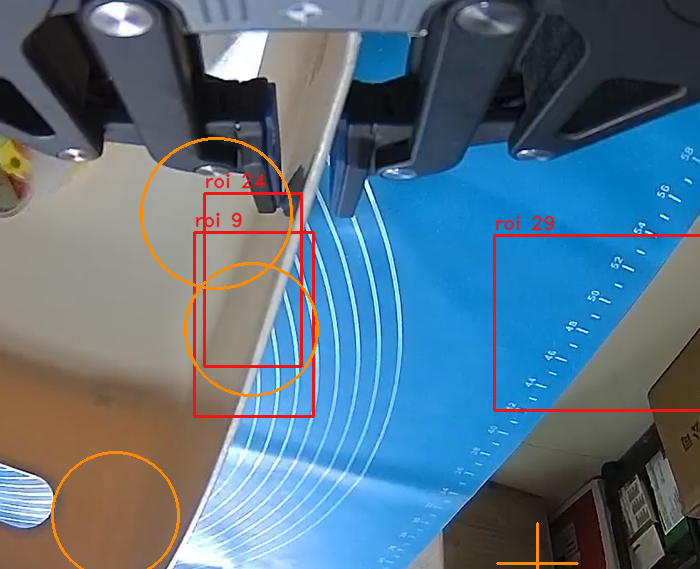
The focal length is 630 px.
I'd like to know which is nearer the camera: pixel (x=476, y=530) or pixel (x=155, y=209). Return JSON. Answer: {"estimate": "pixel (x=155, y=209)"}
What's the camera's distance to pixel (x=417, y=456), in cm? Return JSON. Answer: {"estimate_cm": 35.0}
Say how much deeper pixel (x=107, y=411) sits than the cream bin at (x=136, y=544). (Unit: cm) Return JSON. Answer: {"estimate_cm": 5.3}
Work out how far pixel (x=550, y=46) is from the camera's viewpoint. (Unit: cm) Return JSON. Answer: {"estimate_cm": 7.6}
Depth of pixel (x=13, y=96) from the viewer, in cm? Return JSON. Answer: {"estimate_cm": 7.5}
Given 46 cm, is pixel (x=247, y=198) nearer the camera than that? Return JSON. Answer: {"estimate": true}
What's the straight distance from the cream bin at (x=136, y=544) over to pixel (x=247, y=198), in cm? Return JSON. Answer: {"estimate_cm": 16.6}
